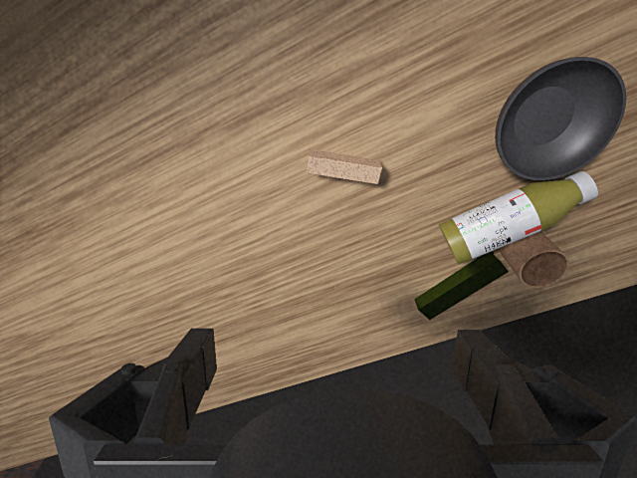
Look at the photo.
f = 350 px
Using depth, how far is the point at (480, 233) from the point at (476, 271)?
0.08 m.

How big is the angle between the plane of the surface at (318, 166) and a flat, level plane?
0 degrees.

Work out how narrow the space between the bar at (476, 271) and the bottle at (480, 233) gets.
0.03 m.

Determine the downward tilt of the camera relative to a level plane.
58 degrees.

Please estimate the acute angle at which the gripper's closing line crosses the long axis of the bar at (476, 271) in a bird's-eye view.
46 degrees.

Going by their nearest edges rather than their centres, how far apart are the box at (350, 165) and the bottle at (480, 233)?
0.09 m.

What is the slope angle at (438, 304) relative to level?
1 degree.

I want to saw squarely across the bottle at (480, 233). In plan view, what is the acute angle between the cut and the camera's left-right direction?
59 degrees.

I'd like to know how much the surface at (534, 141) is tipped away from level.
3 degrees.

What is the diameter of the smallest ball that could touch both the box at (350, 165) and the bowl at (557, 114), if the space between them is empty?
0.11 m.

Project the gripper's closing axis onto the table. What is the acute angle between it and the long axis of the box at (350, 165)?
8 degrees.

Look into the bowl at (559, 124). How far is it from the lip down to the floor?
0.03 m.

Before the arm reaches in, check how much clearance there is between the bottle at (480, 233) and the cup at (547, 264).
0.01 m.

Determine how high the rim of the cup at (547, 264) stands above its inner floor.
0.05 m.

